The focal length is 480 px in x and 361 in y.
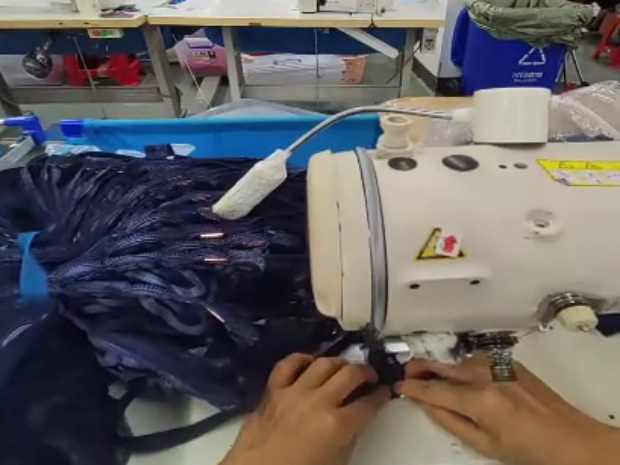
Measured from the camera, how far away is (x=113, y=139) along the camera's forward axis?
2.821ft

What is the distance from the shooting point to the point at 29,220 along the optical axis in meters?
0.468

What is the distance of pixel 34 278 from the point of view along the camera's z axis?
37.6 cm

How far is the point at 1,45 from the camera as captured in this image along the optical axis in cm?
194.9

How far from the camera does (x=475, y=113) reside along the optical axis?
255mm

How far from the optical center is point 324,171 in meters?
0.220

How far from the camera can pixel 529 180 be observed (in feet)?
0.705

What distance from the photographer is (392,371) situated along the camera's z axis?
0.383m

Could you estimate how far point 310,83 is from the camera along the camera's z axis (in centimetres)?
230.2
